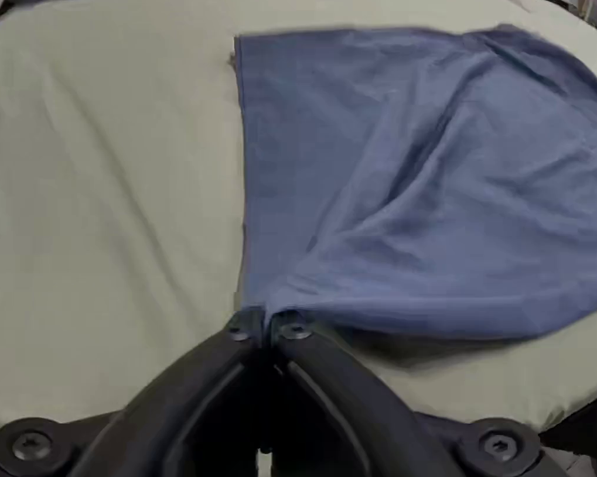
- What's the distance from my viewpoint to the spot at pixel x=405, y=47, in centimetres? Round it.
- 37 cm
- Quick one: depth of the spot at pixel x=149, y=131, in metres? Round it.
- 0.27 m
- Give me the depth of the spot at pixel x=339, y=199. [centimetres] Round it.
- 24 cm
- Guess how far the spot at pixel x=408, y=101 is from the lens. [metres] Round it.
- 0.30 m
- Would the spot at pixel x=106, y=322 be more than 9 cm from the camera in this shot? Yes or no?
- yes
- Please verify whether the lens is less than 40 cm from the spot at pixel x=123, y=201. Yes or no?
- yes
